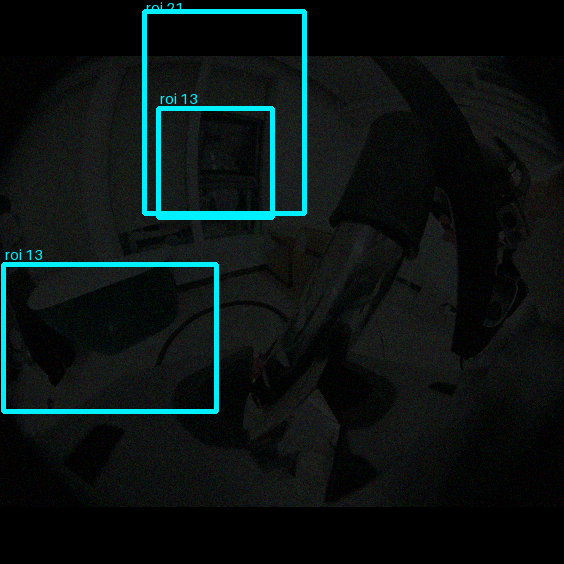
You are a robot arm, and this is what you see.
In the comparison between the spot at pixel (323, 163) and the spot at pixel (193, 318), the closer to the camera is the spot at pixel (193, 318).
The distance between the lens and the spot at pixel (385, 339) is 0.86 meters.
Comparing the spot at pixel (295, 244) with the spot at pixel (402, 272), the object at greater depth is the spot at pixel (402, 272).
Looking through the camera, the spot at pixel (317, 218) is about 1.86 meters away.
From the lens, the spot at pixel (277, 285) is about 1.45 meters away.
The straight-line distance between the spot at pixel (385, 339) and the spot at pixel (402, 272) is 1.35 meters.
